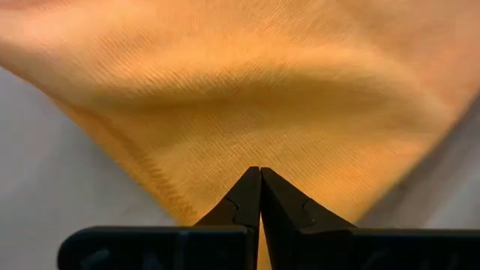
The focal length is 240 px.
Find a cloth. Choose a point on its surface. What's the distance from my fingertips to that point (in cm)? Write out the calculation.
Where the fingertips would meet: pixel (264, 179), depth ≈ 11.0 cm
Cloth: pixel (313, 88), depth ≈ 12.8 cm
Forward = object depth - fingertip depth = 12.8 - 11.0 = 1.8 cm
Right of the fingertips ≈ 2.8 cm
Down from the fingertips ≈ -4.5 cm
Straight-line distance = √(forward² + right² + down²) = √(1.8² + 2.8² + (-4.5)²) = 5.6 cm
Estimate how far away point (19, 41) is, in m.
0.104
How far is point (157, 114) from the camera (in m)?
0.122
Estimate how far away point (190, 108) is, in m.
0.124
